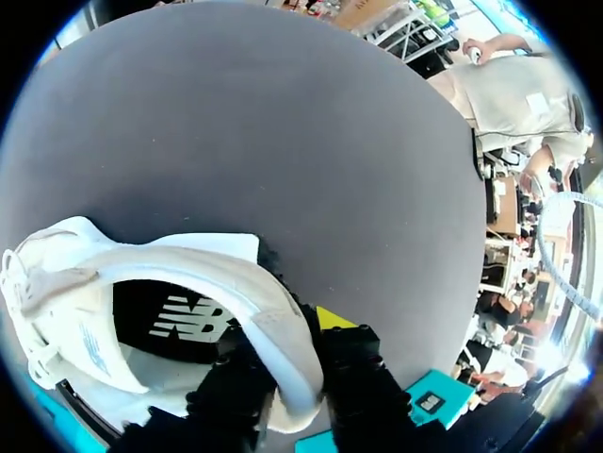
Input: Work out how far pixel [262, 310] is from the camera's viewpoint. A rough figure will do.
Output: The camera is separated from pixel [262, 310] by 3 inches.
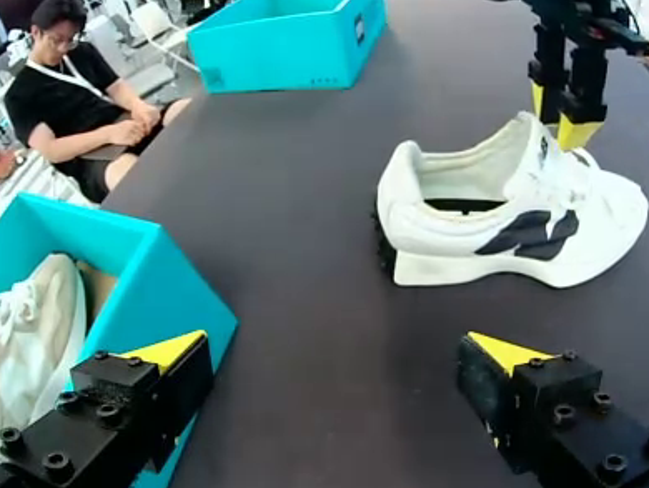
Input: Work out how far pixel [213, 343] is from the camera's viewpoint. A rough figure will do.
Output: The camera is separated from pixel [213, 343] by 11 inches.
